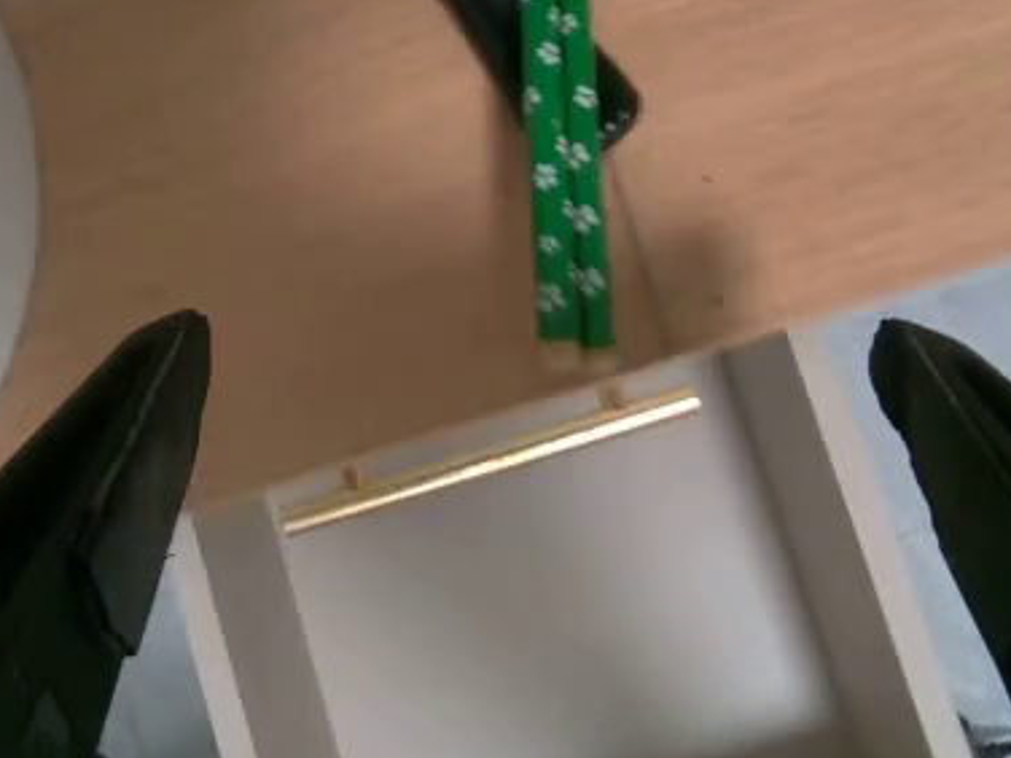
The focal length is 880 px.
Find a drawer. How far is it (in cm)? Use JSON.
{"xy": [598, 643], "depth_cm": 58.3}
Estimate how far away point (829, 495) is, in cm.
47.4
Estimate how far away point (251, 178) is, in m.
0.193
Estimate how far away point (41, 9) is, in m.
0.203
